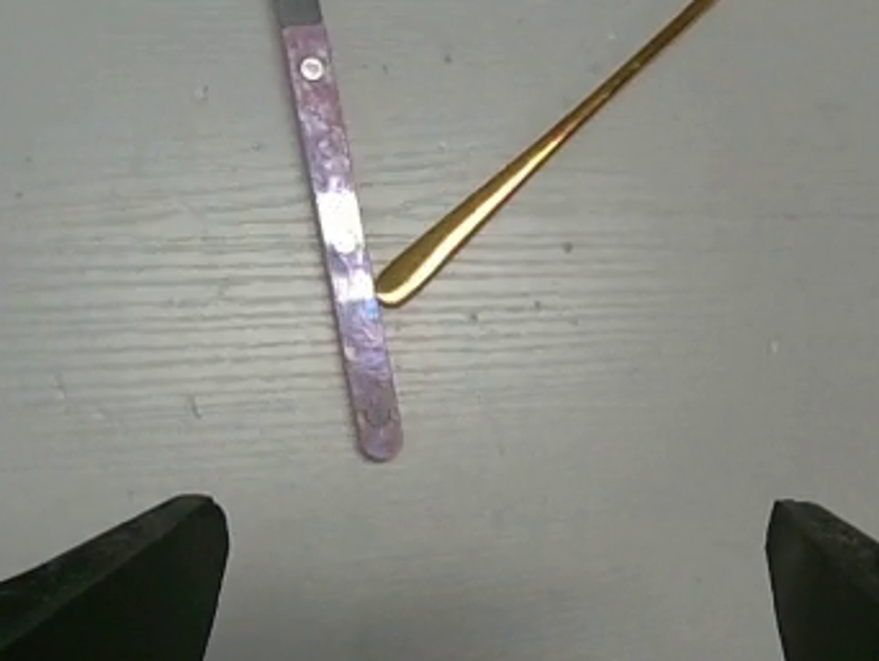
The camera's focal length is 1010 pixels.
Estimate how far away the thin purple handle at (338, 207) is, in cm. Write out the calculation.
True size ≈ 11.7 cm
Opposite edges: (304, 26), (385, 458)
Size in pixels = √((385 - 304)² + (458 - 26)²) = 440 px
Distance = focal length × true size / size in pixels = 1010 × 11.7 / 440 = 26.9 cm
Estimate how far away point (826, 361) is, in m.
0.307
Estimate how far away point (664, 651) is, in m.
0.290
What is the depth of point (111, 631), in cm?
11.2
